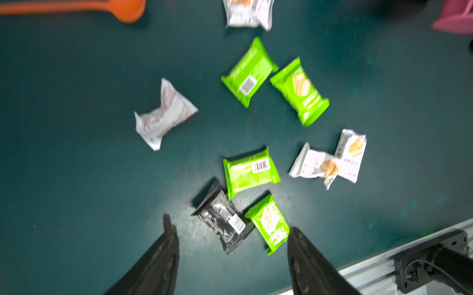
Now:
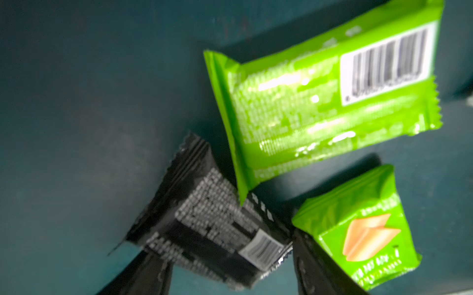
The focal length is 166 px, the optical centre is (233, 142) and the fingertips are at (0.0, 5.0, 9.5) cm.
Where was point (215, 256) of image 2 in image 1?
[221, 221]
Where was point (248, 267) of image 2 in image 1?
[231, 228]
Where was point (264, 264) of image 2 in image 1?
[236, 228]
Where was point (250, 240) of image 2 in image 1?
[232, 216]
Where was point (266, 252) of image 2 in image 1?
[237, 223]
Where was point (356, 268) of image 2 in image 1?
[269, 235]
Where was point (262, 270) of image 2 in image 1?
[236, 230]
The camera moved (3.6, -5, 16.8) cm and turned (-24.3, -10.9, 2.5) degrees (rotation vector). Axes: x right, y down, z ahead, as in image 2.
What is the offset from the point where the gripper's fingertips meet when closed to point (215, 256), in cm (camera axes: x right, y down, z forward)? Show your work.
In image 1: (221, 221)
Lens distortion: small
With the camera's turn undone = (221, 221) rotated by (24.3, 10.9, -2.5) degrees = (254, 145)
Parallax in y = 145 − 256 = -111 px
Pixels from centre = 145 − 142 = 3 px
Depth = (focal length × move down − pixels from centre × move ahead) ÷ parallax = (166 × (-5) − 3 × 16.8) ÷ (-111) = (-830 − 50.4) ÷ (-111) = -880.4 ÷ (-111) = 7.9 cm
Right of the camera ≈ -0.9 cm
Down from the camera ≈ 5.1 cm
From the fingertips = (right, down, depth) − fingertips = (-0.9, 5.1, 7.9) − (0.0, 5.0, 9.5) = (-0.9, 0.1, -1.6) cm
Between the fingers? yes
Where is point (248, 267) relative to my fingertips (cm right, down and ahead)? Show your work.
In image 1: (231, 228)
Lens distortion: small
With the camera's turn undone = (231, 228) rotated by (24.3, 10.9, -2.5) degrees = (264, 151)
Parallax in y = 151 − 267 = -116 px
Pixels from centre = 151 − 142 = 9 px
Depth = (focal length × move down − pixels from centre × move ahead) ÷ parallax = (166 × (-5) − 9 × 16.8) ÷ (-116) = (-830 − 151.2) ÷ (-116) = -981.2 ÷ (-116) = 8.5 cm
Right of the camera ≈ 0.8 cm
Down from the camera ≈ 6.0 cm
From the fingertips = (right, down, depth) − fingertips = (0.8, 6.0, 8.5) − (0.0, 5.0, 9.5) = (0.8, 1.0, -1.0) cm
Between the fingers? yes
